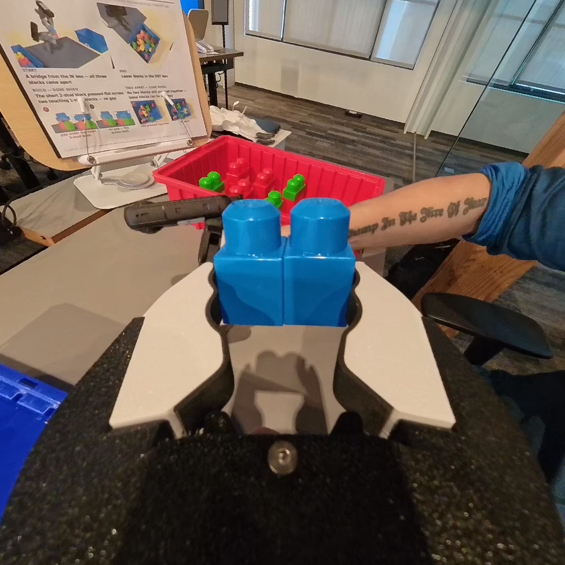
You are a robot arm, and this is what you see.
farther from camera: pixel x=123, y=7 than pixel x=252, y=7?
Nope
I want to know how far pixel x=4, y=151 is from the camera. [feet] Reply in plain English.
Close to 4.9 feet.
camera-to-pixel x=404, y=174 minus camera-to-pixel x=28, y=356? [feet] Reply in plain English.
It's 8.6 feet farther away.
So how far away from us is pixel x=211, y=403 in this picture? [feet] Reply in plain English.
Its depth is about 0.2 feet.
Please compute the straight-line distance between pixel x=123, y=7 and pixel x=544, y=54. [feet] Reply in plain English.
Straight line: 17.2 feet.
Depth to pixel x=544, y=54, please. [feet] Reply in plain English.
Maybe 10.5 feet.
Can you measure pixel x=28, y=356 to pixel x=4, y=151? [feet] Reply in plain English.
About 6.4 feet.
